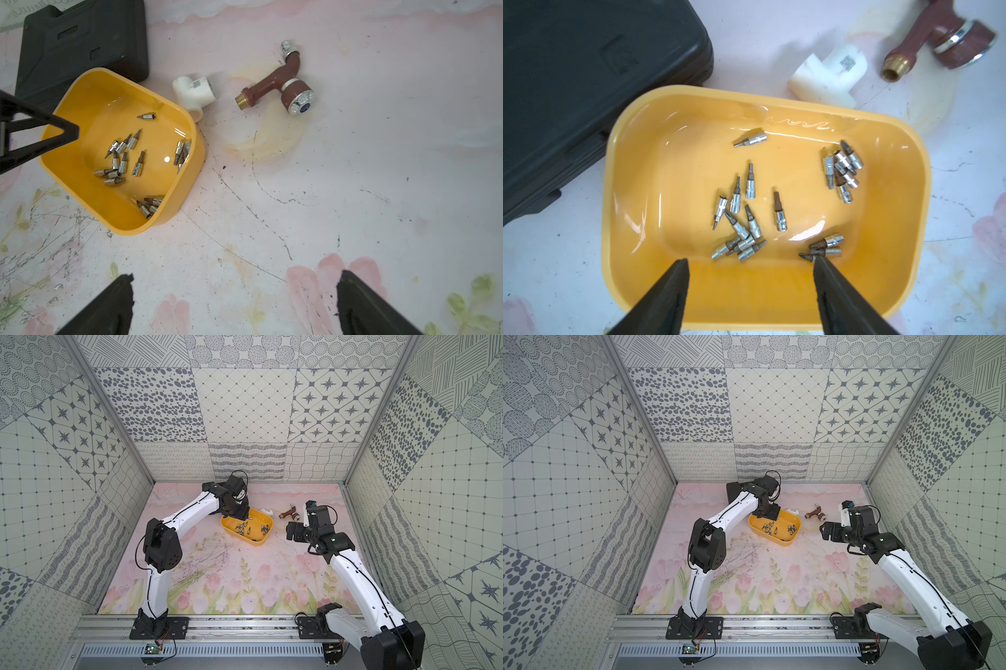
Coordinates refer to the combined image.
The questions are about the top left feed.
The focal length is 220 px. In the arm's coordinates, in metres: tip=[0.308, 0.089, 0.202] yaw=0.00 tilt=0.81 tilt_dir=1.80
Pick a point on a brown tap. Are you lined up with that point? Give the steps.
Brown tap: pixel (284, 84)
Going straight down, the gripper lands at: (269, 254)
Gap right in the image ≈ 0.032 m
Gap up in the image ≈ 0.195 m
Image right, in the arm's axes = (cos(yaw), sin(yaw)) = (cos(0.00), sin(0.00)) = (1.000, 0.000)
Image up, in the arm's axes = (-sin(yaw), cos(yaw)) = (0.000, 1.000)
Move = gap right · image right + gap up · image up = 0.032 · (1.000, 0.000) + 0.195 · (0.000, 1.000) = (0.032, 0.195) m
New position = tip + move = (0.308, 0.089) + (0.032, 0.195) = (0.340, 0.284) m
Distance to move = √(0.032² + 0.195²) = 0.198 m
Lined up (within 0.02 m)? 0.198 ≥ 0.02, so no
